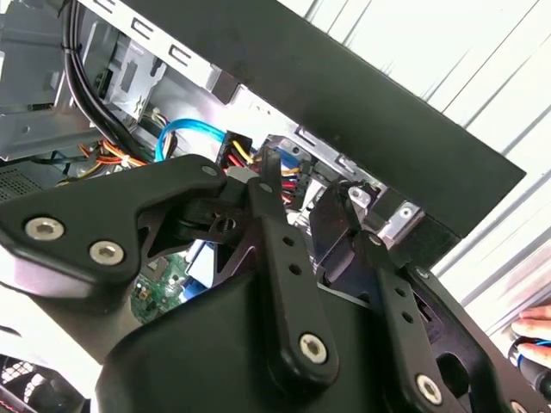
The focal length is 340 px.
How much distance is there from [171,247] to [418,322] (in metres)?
0.070

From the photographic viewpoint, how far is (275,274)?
7.6 cm

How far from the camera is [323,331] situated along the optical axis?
0.067m

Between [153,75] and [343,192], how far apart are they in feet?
0.694

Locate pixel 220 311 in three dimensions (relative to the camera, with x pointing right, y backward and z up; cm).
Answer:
(-1.1, -6.9, -2.2)

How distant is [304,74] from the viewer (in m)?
0.141

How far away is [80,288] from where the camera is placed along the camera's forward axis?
0.201 feet

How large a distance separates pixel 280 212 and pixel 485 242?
28.7cm

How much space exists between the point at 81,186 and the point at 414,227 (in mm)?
130

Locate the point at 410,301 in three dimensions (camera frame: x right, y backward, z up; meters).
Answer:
(0.036, -0.091, -0.026)

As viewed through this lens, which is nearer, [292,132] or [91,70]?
[292,132]

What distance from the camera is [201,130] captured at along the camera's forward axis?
22.3 cm

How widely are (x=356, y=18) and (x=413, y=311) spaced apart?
26.8cm

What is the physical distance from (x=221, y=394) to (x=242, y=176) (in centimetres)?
7.7

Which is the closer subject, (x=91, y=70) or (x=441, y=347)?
(x=441, y=347)

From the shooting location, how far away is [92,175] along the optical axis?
0.376m

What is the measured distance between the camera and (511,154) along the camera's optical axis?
28.5cm

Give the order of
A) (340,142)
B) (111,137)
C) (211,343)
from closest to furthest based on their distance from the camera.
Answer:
(211,343) → (340,142) → (111,137)

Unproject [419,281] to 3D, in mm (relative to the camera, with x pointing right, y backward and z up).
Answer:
(48, -111, -25)

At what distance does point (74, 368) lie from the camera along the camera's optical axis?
0.202 ft

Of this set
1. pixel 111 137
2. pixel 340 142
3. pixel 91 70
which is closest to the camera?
pixel 340 142

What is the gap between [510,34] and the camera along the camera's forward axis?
0.260m

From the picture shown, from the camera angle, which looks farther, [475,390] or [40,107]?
[40,107]
